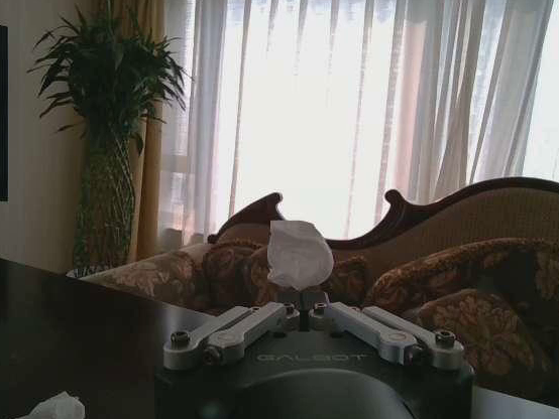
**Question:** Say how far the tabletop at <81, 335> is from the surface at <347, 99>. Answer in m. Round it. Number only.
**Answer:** 2.1

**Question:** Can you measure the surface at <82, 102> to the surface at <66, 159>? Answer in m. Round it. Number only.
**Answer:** 0.9

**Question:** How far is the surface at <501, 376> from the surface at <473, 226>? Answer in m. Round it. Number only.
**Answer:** 0.6

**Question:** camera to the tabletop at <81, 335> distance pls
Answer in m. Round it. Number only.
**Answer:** 0.5

